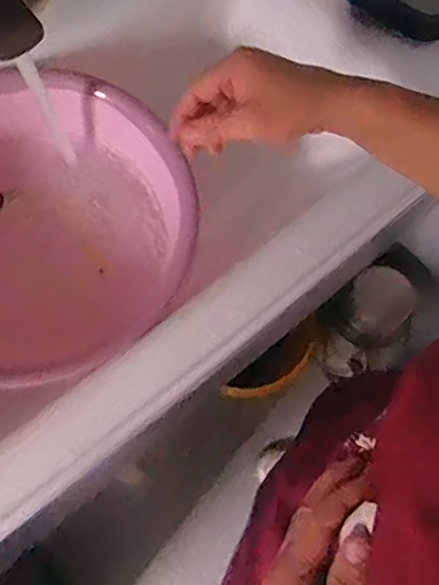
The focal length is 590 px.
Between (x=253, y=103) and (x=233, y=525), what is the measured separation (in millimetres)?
1145

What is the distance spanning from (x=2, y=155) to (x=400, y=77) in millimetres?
443

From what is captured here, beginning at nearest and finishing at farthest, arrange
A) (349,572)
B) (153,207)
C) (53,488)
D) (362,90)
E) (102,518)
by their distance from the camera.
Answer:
(349,572) < (362,90) < (53,488) < (153,207) < (102,518)

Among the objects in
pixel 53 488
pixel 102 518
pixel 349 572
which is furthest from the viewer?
pixel 102 518

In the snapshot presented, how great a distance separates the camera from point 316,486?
41.1 centimetres

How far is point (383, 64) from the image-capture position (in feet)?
1.996

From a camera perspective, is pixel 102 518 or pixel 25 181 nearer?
pixel 25 181

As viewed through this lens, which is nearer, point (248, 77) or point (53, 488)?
point (248, 77)

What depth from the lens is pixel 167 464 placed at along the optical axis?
1348 millimetres

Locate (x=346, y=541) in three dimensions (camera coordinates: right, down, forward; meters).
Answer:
(0.072, 0.139, 0.358)

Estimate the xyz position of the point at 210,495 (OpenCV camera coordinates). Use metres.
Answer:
(-0.018, 0.432, 1.360)

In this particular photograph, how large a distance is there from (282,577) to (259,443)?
102.1cm

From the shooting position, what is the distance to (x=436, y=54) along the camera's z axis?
573 millimetres

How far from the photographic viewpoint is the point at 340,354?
1.257 metres

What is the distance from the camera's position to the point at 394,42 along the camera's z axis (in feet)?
1.910

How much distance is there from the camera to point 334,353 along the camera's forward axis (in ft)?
4.155

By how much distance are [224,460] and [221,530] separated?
139 millimetres

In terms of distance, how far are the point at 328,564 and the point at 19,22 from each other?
0.422 meters

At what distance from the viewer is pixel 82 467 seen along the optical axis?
0.482 m

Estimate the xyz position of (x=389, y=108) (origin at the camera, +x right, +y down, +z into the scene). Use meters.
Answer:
(0.117, -0.127, 0.391)

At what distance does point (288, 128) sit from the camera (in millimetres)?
403

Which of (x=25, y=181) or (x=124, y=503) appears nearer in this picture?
(x=25, y=181)

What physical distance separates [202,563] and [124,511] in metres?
0.199
